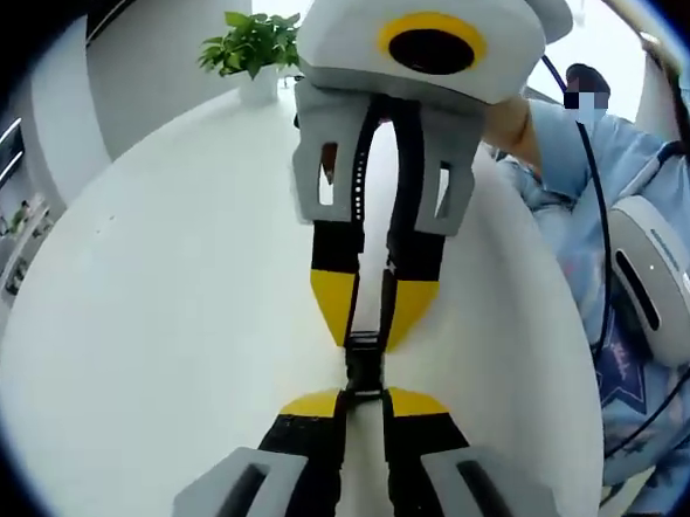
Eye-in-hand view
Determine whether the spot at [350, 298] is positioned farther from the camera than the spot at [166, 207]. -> no
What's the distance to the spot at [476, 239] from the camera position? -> Maybe 18.6cm.
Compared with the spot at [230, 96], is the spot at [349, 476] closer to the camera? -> yes
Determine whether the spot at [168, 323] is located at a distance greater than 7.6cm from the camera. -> yes
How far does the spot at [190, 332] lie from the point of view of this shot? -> About 13.8cm from the camera.
